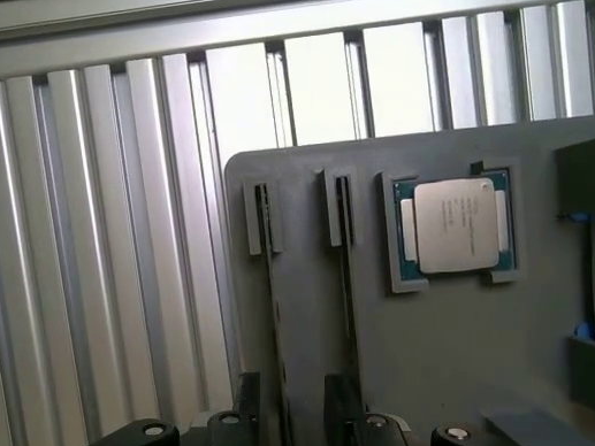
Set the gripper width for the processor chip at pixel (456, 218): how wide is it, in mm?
Probably around 38 mm.
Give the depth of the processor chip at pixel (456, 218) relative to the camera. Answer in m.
I'd estimate 0.208 m.
